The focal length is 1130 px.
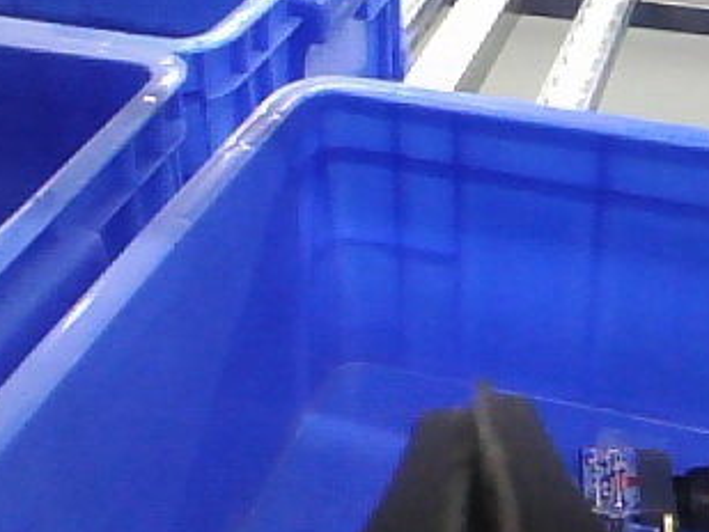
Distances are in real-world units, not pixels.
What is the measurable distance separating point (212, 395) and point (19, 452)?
0.405 feet

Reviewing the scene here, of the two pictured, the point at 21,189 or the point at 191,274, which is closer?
the point at 191,274

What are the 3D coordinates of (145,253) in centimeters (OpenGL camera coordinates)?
(-7.3, 0.5, -40.5)

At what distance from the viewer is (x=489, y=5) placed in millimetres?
925

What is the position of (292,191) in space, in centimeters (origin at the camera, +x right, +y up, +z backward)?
(-2.7, 3.3, -50.1)

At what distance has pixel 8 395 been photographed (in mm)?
350

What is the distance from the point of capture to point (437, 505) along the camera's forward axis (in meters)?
0.092

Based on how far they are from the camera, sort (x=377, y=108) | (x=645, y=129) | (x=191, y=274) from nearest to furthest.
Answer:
(x=191, y=274)
(x=645, y=129)
(x=377, y=108)

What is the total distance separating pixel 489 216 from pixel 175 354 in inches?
6.26

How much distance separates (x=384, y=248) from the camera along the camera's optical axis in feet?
1.762

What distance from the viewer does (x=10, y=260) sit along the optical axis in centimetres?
40.9

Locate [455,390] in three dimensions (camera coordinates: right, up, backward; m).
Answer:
(0.050, -0.062, -0.565)

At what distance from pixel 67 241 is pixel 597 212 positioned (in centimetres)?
21.8

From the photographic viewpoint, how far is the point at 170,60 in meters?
0.523

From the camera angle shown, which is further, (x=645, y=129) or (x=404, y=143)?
(x=404, y=143)

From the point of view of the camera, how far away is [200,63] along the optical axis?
1.752ft

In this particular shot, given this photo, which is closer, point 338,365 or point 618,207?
point 618,207

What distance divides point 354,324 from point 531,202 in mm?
125

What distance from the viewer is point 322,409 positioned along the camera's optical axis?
1.844 ft

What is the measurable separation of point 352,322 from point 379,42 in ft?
0.938

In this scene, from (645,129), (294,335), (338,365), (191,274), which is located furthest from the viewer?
(338,365)

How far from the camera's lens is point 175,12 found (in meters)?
0.893

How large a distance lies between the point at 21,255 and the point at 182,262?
0.055 metres
